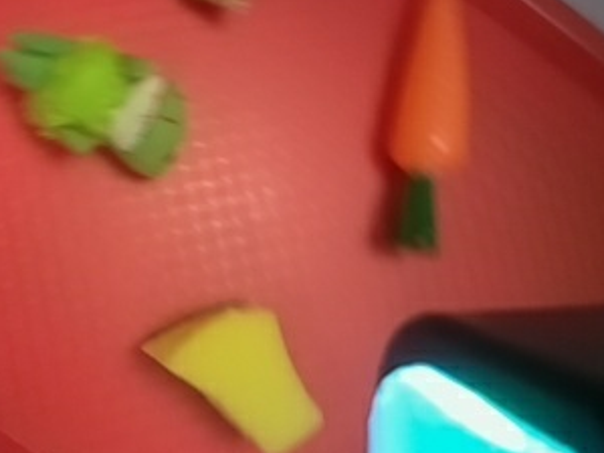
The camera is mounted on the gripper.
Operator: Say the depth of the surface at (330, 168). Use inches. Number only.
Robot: 11.3
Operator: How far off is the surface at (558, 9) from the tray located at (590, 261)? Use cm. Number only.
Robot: 11.4
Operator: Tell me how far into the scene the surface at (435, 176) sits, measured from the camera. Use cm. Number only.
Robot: 30.2
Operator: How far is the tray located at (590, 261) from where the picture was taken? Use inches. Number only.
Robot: 13.0
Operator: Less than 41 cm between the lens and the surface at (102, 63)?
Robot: yes
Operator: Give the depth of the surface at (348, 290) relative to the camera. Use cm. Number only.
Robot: 29.0
